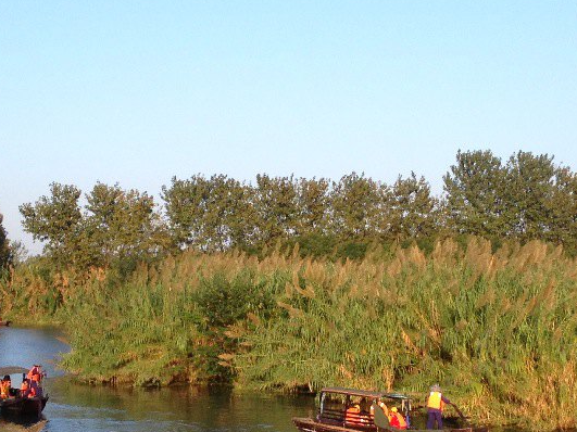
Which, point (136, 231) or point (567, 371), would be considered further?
point (136, 231)

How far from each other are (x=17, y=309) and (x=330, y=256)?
1080 inches

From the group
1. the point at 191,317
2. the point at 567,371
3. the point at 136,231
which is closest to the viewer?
the point at 567,371

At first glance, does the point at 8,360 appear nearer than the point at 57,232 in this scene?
Yes

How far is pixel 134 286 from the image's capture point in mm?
41434

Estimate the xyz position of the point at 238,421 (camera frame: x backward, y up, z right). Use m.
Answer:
(-29.44, -5.22, -1.26)

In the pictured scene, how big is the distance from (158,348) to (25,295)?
140 ft

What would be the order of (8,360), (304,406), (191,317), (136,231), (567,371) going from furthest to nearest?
(136,231)
(8,360)
(191,317)
(304,406)
(567,371)

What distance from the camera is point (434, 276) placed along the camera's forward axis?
3076 cm

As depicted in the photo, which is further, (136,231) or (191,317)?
(136,231)

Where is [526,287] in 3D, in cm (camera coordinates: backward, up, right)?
(-2825, -173, 578)

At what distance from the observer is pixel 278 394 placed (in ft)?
117

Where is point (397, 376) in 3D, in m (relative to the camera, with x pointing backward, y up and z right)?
(-29.70, -4.10, 2.78)

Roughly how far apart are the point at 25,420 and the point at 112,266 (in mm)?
34809

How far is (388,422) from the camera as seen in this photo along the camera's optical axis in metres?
24.2

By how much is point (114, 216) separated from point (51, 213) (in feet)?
15.1

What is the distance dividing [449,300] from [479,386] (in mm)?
2329

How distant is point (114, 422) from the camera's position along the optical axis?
95.9 ft

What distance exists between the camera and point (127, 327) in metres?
39.4

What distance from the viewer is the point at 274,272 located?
3997 cm

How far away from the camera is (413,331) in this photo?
2940cm

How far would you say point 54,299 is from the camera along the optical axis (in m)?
77.2

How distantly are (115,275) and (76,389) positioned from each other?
12.8 m
